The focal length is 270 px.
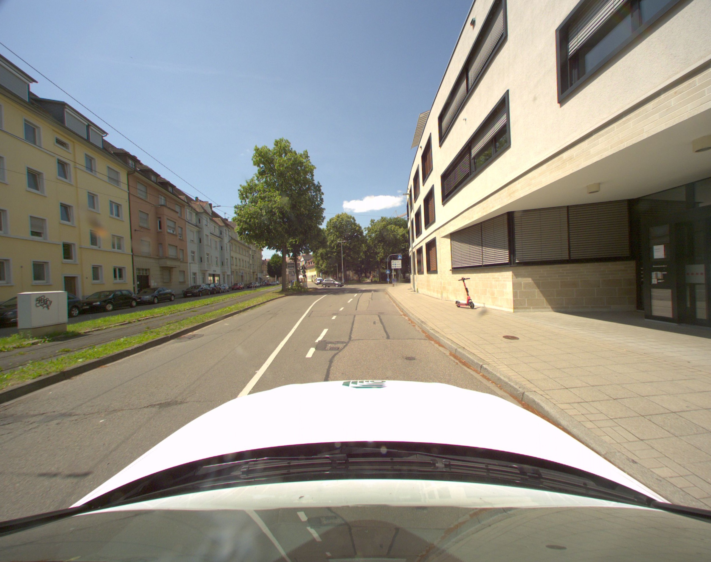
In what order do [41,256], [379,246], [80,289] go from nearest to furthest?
[41,256]
[80,289]
[379,246]

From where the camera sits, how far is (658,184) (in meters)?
6.73

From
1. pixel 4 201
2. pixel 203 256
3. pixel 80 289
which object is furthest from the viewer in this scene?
pixel 203 256

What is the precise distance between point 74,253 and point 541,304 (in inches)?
1214

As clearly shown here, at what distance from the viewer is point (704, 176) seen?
20.5 ft

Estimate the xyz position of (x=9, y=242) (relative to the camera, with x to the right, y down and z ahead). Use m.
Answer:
(-21.18, -2.18, 16.04)

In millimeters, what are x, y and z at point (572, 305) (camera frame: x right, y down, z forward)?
(6745, 810, 8455)

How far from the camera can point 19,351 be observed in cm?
714

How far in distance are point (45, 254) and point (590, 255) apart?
1200 inches

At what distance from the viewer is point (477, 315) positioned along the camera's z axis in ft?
27.1

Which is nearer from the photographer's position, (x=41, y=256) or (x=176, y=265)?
(x=41, y=256)

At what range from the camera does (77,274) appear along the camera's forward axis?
68.4 feet

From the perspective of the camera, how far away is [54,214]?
62.4 feet

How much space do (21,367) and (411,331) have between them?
8.73m

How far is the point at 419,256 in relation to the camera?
22702 mm

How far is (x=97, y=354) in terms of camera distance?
5.73 meters

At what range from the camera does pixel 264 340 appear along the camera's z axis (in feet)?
23.0

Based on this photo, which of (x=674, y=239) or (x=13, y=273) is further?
(x=13, y=273)

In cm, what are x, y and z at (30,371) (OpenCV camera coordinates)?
(-608, 167, 490)

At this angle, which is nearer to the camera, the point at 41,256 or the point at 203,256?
the point at 41,256

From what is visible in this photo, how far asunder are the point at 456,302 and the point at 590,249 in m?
4.68

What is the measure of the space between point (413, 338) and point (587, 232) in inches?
265

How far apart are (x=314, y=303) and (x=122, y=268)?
22.6 meters
